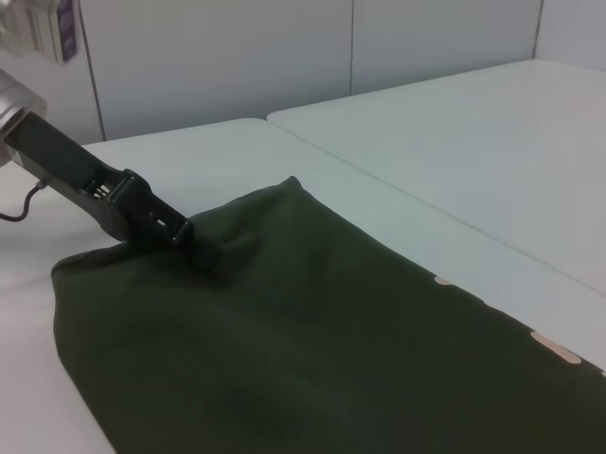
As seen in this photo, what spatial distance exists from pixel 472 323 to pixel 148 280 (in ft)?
0.78

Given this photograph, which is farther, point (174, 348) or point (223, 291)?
point (223, 291)

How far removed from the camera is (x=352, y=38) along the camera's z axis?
915 millimetres

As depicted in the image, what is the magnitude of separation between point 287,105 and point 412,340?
0.60 m

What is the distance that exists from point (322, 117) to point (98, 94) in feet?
0.99

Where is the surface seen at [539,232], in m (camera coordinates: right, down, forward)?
(0.199, 0.003, 0.498)

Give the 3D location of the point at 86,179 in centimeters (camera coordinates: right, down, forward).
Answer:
(-16.9, -3.8, 43.9)

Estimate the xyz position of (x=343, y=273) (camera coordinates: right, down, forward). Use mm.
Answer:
(27, 35, 442)

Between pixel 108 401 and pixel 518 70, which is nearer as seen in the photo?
pixel 108 401

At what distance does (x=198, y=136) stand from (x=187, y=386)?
477 mm

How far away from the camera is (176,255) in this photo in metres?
0.46

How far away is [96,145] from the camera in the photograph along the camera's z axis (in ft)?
2.41

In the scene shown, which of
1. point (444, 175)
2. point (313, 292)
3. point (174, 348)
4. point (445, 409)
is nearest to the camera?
point (445, 409)

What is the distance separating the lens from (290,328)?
385mm

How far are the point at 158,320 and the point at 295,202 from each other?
20.0cm

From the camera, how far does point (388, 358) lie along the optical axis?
35.8 centimetres

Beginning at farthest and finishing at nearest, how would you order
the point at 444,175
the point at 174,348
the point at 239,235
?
the point at 444,175, the point at 239,235, the point at 174,348

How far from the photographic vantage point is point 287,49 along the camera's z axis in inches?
34.18

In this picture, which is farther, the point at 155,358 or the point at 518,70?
the point at 518,70

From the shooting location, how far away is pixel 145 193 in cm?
44.4

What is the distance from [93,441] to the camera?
306 mm

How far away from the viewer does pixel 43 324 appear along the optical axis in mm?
398

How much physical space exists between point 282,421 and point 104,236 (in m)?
0.28
